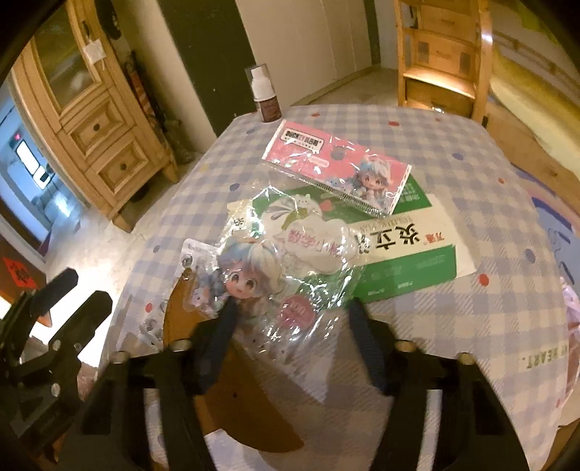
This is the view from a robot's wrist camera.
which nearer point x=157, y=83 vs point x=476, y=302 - Point x=476, y=302.
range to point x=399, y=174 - 121 millimeters.
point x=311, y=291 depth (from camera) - 132 millimeters.
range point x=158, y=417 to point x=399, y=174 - 239 millimeters.
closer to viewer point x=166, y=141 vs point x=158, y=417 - Point x=158, y=417.
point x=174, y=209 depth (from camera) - 233 millimeters.
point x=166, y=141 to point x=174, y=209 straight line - 1125 millimeters.
